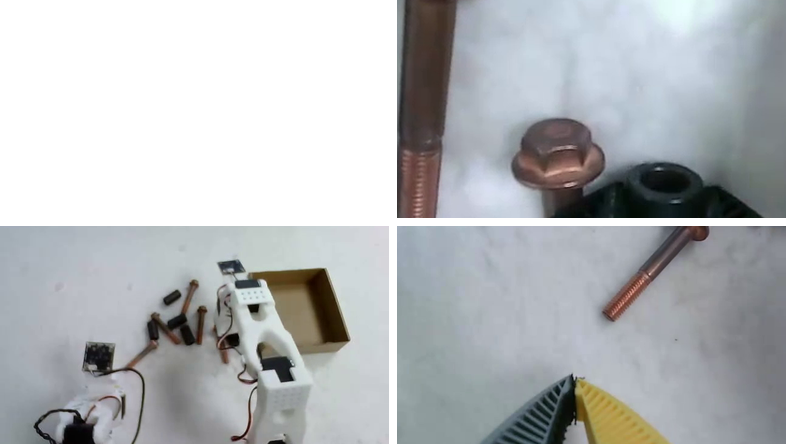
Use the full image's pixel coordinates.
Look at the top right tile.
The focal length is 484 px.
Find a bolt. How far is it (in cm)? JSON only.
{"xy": [558, 156], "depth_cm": 10.0}
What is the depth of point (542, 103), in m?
0.10
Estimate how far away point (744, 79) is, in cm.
9.9
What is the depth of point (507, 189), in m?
0.11
